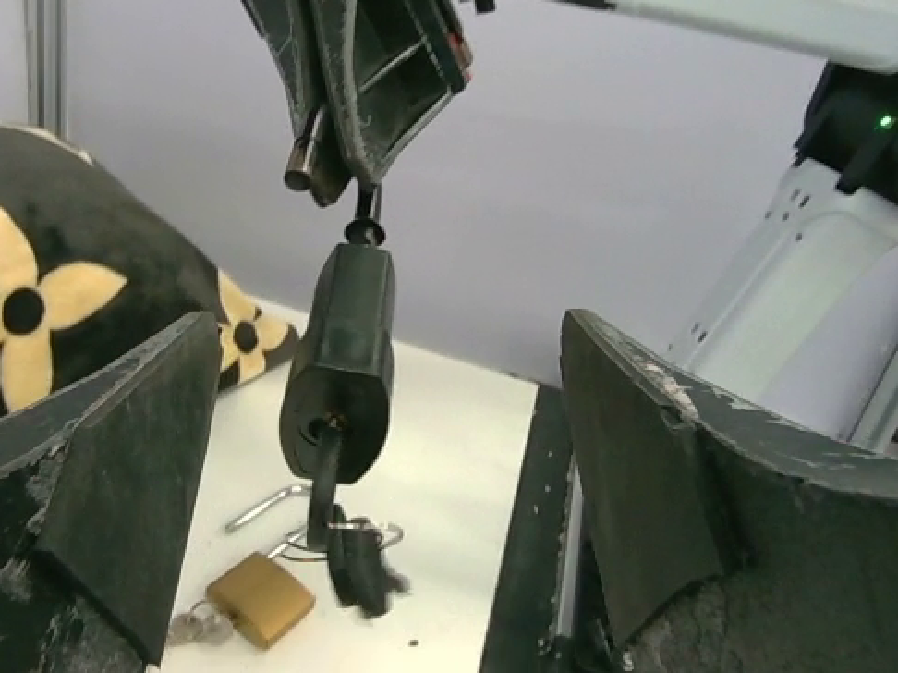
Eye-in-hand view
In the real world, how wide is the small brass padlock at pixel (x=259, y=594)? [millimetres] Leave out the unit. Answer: 56
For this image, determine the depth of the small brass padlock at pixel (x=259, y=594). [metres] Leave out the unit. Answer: 0.462
